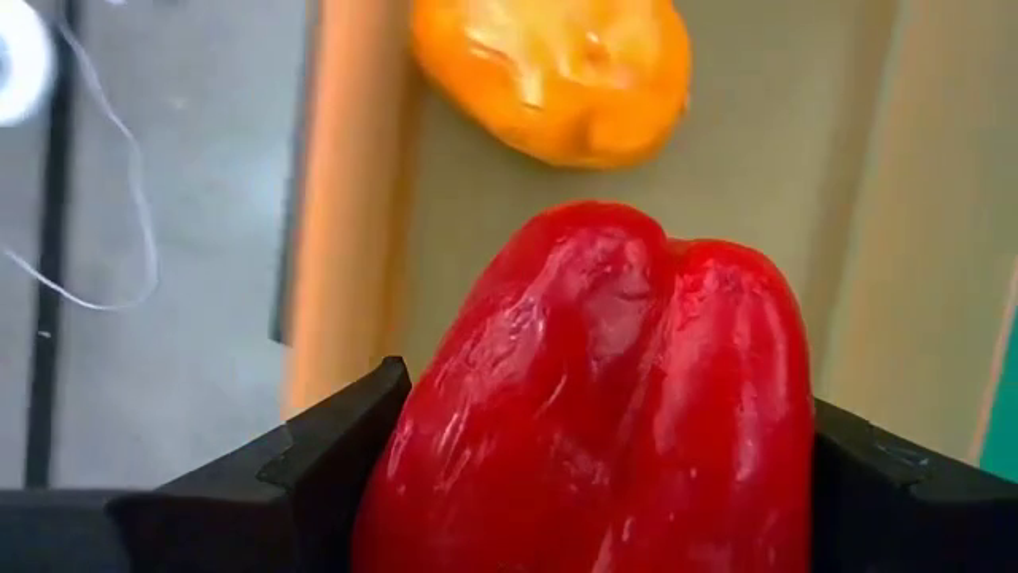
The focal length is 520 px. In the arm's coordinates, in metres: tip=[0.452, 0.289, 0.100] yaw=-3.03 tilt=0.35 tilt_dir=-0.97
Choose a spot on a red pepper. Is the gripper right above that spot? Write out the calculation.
Red pepper: pixel (598, 452)
Where the gripper would land: (561, 381)
Offset right in the picture ≈ 0.008 m
Offset up in the picture ≈ -0.001 m
Picture right, in the arm's axes = (cos(yaw), sin(yaw)) = (cos(-3.03), sin(-3.03)) = (-0.994, -0.111)
Picture up, in the arm's axes = (-sin(yaw), cos(yaw)) = (0.111, -0.994)
Move = offset right * picture right + offset up * picture up = 0.008 * (-0.994, -0.111) + (-0.001) * (0.111, -0.994) = (-0.008, 0.000) m
New position = tip + move = (0.452, 0.289) + (-0.008, 0.000) = (0.444, 0.289) m
Length of the move = sqrt((-0.008)^2 + 0.000^2) = 0.008 m
Lined up (within 0.02 m)? 0.008 < 0.02, so yes
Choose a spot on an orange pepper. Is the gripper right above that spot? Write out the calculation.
Orange pepper: pixel (567, 70)
Where the gripper would land: (561, 381)
Offset right in the picture ≈ -0.001 m
Offset up in the picture ≈ 0.078 m
Picture right, in the arm's axes = (cos(yaw), sin(yaw)) = (cos(-3.03), sin(-3.03)) = (-0.994, -0.111)
Picture up, in the arm's axes = (-sin(yaw), cos(yaw)) = (0.111, -0.994)
Move = offset right * picture right + offset up * picture up = -0.001 * (-0.994, -0.111) + 0.078 * (0.111, -0.994) = (0.010, -0.077) m
New position = tip + move = (0.452, 0.289) + (0.010, -0.077) = (0.462, 0.212) m
Length of the move = sqrt(0.010^2 + (-0.077)^2) = 0.078 m
Lined up (within 0.02 m)? 0.078 >= 0.02, so no
